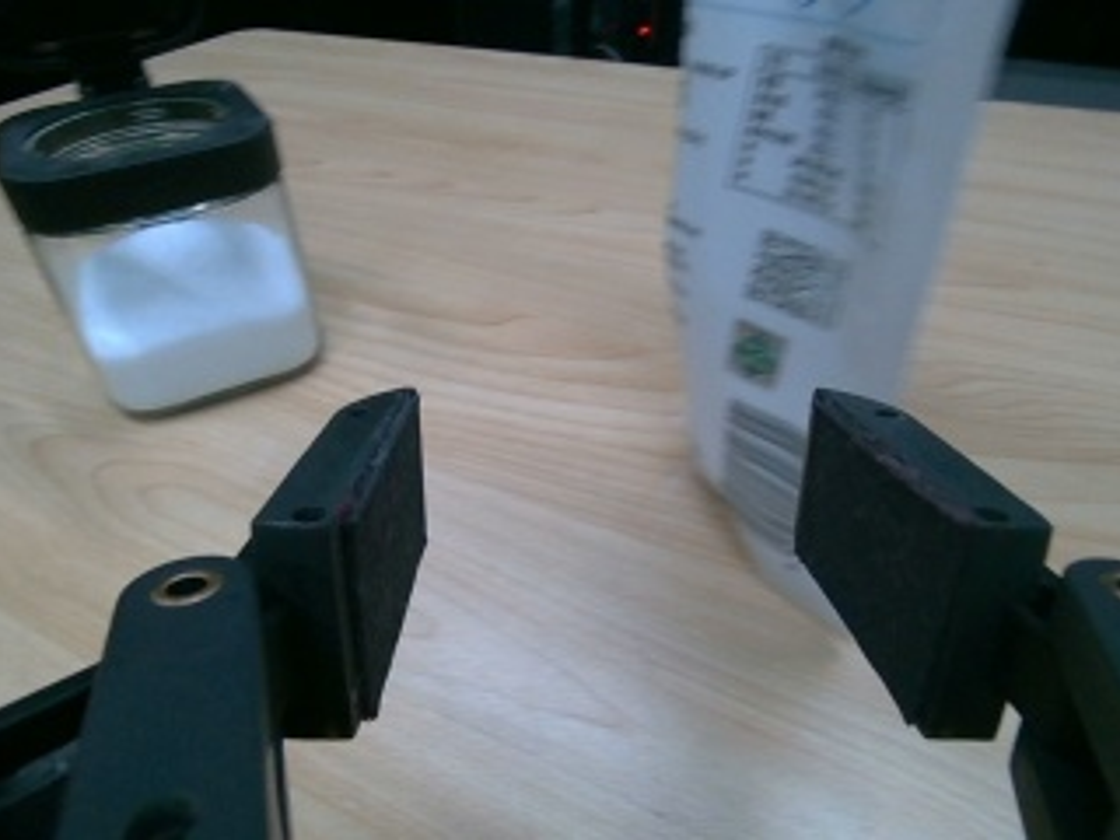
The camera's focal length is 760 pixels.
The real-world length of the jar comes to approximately 104 millimeters.
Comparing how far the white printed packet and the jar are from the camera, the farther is the jar.
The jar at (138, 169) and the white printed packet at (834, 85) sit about 171 millimeters from each other.
